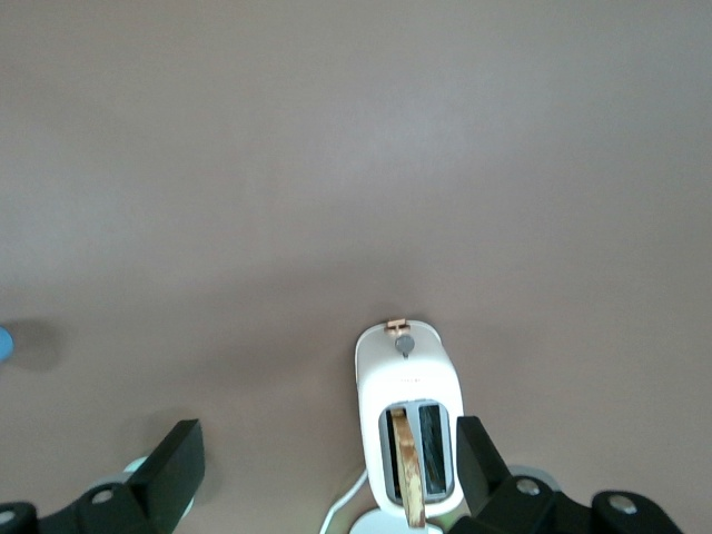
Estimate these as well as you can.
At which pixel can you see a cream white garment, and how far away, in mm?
not in frame
